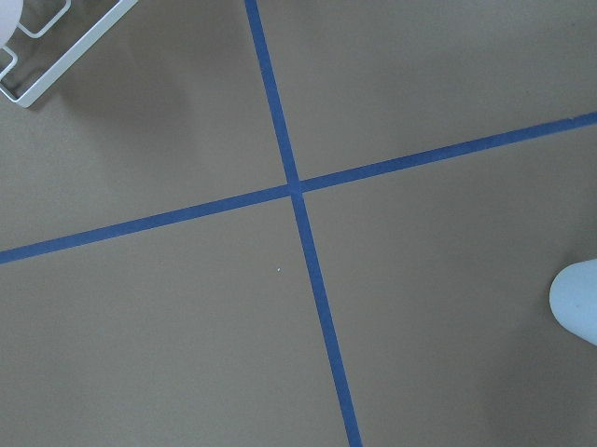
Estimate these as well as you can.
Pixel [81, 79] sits 37cm from the camera.
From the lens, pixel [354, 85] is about 36cm away.
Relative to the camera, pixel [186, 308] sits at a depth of 36cm.
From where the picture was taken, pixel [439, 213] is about 35cm away.
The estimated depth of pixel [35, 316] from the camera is 36cm.
